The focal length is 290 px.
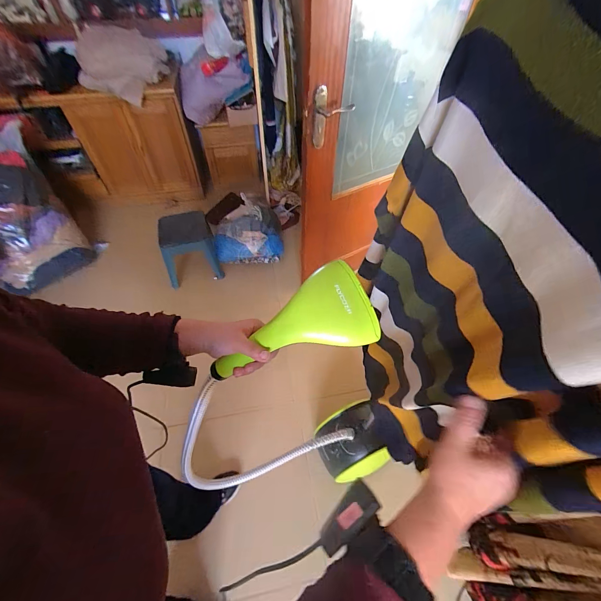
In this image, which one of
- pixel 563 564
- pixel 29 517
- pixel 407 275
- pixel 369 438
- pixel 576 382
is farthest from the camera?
pixel 369 438

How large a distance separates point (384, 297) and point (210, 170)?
6.946 feet

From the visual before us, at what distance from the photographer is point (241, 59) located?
176.9 cm

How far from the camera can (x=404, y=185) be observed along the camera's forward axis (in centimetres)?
43.7

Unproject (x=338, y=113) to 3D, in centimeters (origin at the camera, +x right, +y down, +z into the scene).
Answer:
(12.2, -60.5, 94.2)

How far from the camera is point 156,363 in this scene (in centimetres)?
42.5

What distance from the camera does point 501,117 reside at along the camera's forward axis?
251 millimetres

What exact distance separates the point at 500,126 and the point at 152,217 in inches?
92.15

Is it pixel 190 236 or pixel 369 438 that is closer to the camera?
pixel 369 438

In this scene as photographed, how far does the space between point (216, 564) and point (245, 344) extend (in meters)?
1.016

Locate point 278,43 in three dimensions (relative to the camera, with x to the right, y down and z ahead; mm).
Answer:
(-120, -1389, 1574)

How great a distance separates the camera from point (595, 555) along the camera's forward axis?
52.7 centimetres

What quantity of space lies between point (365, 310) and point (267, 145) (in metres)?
2.194

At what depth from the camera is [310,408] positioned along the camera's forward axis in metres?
1.391

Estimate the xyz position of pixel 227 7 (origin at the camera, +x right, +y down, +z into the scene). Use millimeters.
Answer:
(-370, -1482, 1473)

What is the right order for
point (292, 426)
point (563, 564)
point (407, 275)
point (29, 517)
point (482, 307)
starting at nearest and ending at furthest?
point (29, 517), point (482, 307), point (407, 275), point (563, 564), point (292, 426)

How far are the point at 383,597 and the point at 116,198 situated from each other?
246.4 cm

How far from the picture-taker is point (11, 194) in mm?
1391

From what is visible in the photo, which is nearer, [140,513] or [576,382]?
[576,382]

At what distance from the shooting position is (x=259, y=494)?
1.108m

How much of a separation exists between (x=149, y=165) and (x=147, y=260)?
0.683 metres

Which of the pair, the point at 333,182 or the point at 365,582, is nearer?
the point at 365,582

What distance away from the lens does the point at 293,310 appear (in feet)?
1.316
